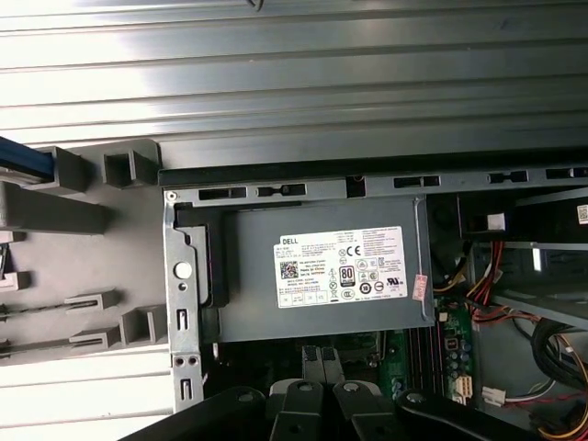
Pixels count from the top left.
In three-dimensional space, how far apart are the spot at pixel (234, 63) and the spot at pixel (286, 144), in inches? 4 in
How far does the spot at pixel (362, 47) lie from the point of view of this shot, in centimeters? 38 cm
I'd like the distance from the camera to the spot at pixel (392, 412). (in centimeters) 9 cm
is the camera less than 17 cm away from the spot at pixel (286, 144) no
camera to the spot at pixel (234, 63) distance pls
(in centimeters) 38 cm
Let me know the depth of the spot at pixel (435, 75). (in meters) 0.38 m
